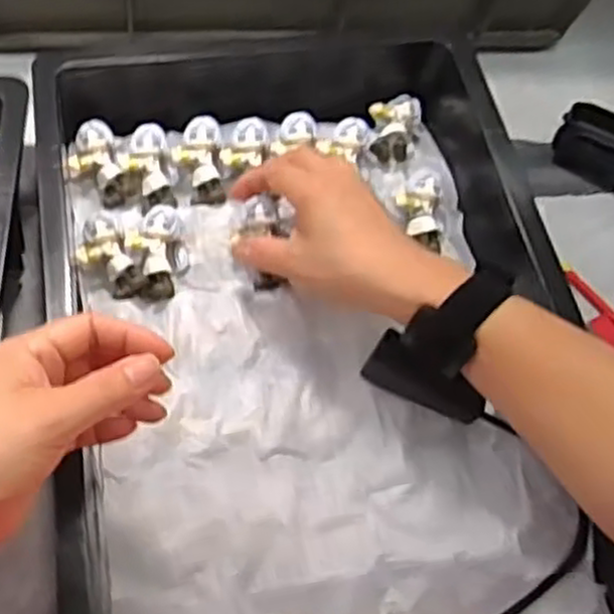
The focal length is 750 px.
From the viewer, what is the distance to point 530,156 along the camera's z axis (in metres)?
0.66

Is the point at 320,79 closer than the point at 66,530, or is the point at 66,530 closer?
the point at 66,530

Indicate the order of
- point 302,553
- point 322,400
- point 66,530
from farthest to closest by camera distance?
point 322,400
point 302,553
point 66,530

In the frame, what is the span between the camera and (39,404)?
11.31 inches

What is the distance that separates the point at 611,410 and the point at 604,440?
1.5 centimetres

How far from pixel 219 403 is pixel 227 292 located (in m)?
0.08

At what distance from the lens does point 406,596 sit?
16.57 inches

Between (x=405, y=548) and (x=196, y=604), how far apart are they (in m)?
0.12

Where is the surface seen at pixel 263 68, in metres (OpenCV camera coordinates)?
(-0.039, -0.182, 0.599)

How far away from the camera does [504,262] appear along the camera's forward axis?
1.812ft

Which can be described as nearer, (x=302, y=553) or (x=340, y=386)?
(x=302, y=553)

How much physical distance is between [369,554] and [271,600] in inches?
2.41

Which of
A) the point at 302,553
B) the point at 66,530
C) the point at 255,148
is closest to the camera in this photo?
the point at 66,530

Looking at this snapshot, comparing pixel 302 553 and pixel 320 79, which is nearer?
pixel 302 553

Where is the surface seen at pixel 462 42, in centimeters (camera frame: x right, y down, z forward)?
(10.2, -18.4, 58.2)

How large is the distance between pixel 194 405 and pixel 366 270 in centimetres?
13.4

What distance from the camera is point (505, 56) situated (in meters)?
0.72

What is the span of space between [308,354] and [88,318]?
0.20 m

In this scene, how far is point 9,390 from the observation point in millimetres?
290

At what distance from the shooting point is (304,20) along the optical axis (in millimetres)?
661

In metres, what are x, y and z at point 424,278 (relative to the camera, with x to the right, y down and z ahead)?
(0.059, -0.014, 0.428)

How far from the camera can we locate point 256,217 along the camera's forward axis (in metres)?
0.53

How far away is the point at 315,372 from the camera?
0.50 meters
